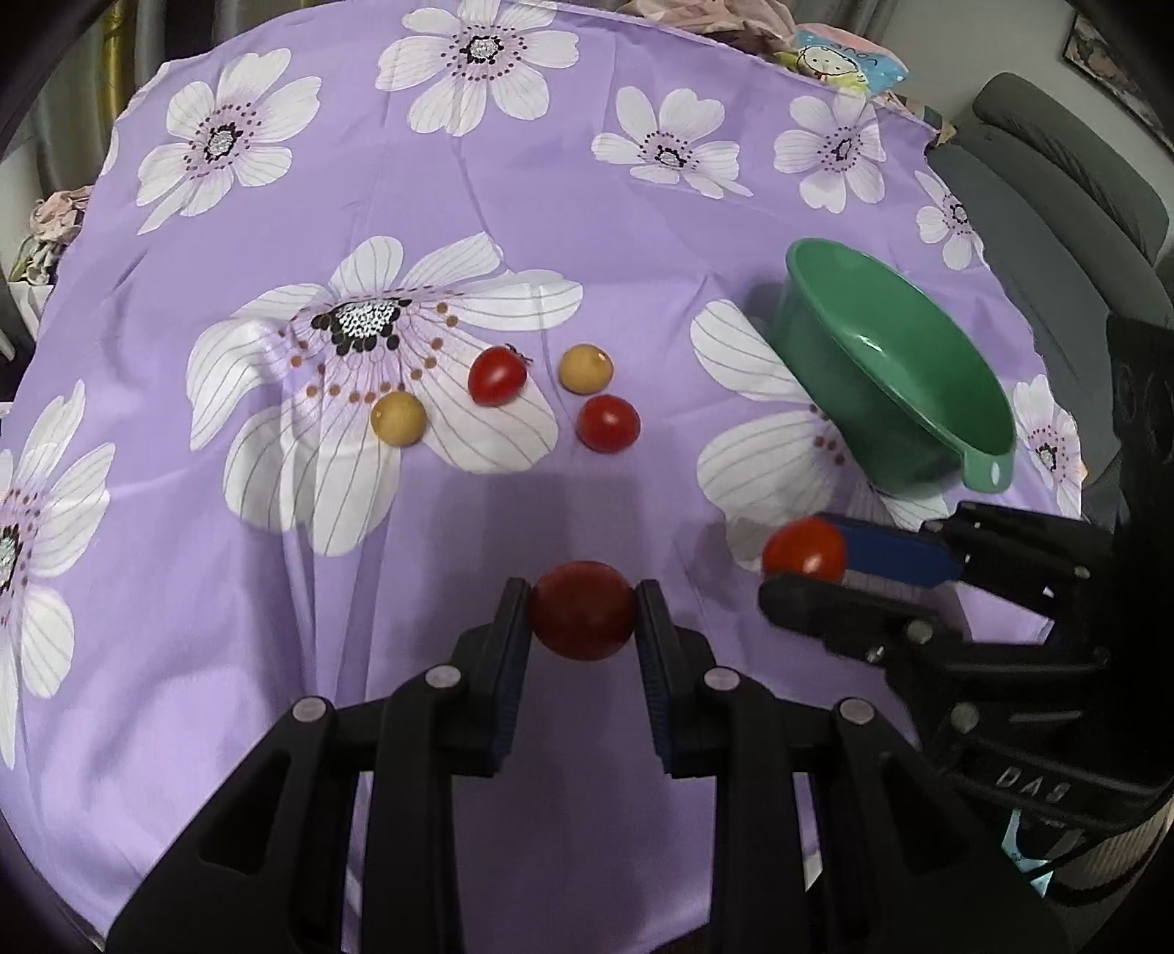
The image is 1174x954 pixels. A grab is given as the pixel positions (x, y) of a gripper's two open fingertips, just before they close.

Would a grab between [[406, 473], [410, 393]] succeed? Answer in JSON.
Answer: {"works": true}

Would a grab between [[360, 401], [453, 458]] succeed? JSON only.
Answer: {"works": true}

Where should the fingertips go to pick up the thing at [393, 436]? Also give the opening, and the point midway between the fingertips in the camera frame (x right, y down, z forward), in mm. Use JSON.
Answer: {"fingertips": [[353, 443], [449, 419]], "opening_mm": 47, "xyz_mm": [-87, -23, 196]}

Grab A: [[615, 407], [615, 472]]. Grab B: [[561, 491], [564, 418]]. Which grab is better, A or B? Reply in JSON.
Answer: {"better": "A", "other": "slips"}

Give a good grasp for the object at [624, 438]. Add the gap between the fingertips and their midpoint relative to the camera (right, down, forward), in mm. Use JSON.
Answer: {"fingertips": [[552, 430], [653, 440]], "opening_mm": 50, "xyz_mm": [7, -22, 217]}

